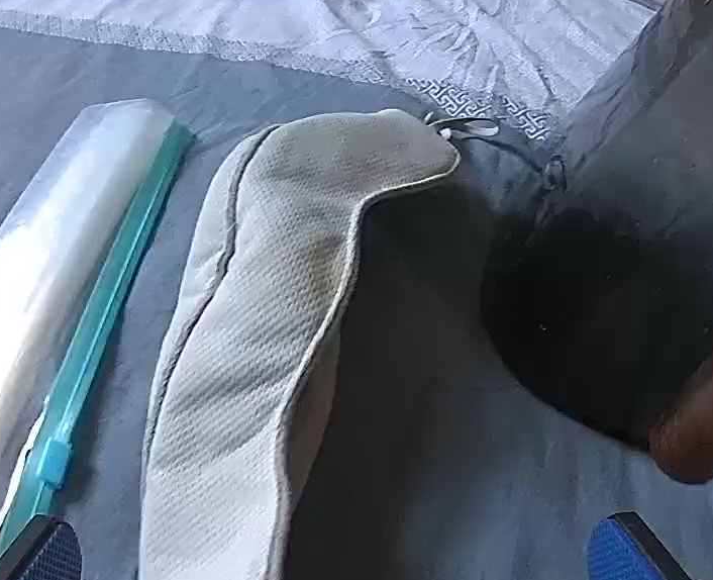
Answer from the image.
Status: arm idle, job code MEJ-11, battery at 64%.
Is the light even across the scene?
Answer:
No, the left side is brighter and the right side has deep shadows.
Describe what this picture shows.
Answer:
A pale padded fabric item with a cord at one end lies on dark grey cloth, between a clear plastic pouch with a teal zip strip and a dark object with a fingertip beside it.
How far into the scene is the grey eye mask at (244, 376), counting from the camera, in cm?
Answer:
Somewhere near 15.4 centimetres.
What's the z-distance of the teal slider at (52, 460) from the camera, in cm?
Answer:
Close to 17.1 centimetres.
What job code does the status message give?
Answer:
MEJ-11
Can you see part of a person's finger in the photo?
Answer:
Yes, a fingertip shows at the right edge.
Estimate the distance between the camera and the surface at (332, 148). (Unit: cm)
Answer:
That's 20.8 centimetres.
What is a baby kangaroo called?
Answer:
A joey
